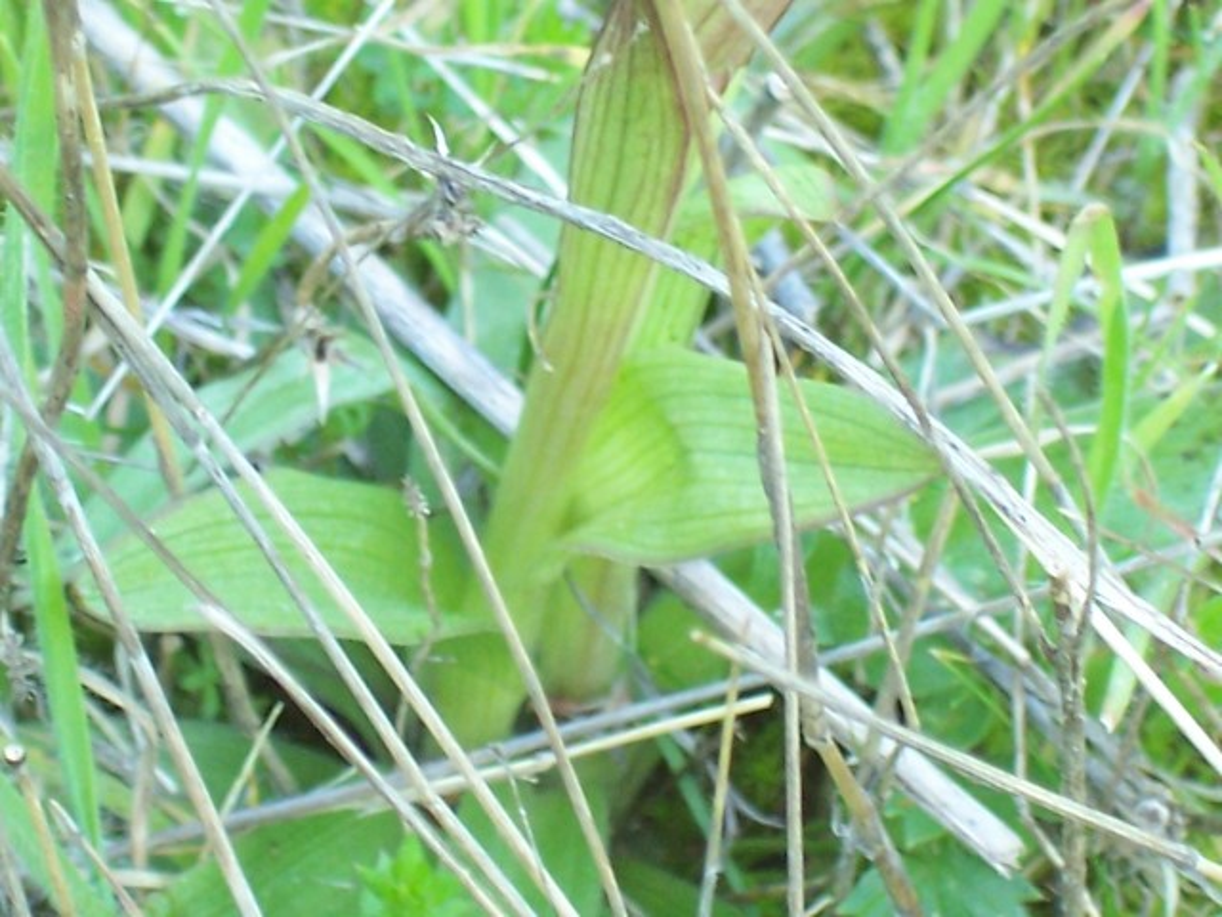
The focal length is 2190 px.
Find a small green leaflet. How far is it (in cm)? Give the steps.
Position in the image: (256, 589)
Opposite edges: (81, 577), (459, 562)
Span in the image = sqrt((459 - 81)^2 + (577 - 562)^2) = 378 px
True span: about 5.0 cm
Distance = focal length * true span / span in the image = 2190 * 5.0 / 378 = 29.0 cm
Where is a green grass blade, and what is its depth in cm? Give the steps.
Position in the image: (60, 673)
Opposite edges: (33, 493), (90, 841)
Span in the image = sqrt((90 - 33)^2 + (841 - 493)^2) = 353 px
True span: about 4.2 cm
Distance = focal length * true span / span in the image = 2190 * 4.2 / 353 = 26.1 cm
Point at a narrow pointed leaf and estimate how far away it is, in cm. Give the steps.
Position in the image: (715, 469)
Opposite edges: (581, 476), (917, 442)
Span in the image = sqrt((917 - 581)^2 + (476 - 442)^2) = 338 px
True span: about 4.3 cm
Distance = focal length * true span / span in the image = 2190 * 4.3 / 338 = 27.9 cm
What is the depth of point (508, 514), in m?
0.30
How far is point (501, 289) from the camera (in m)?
0.36
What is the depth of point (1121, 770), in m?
0.28
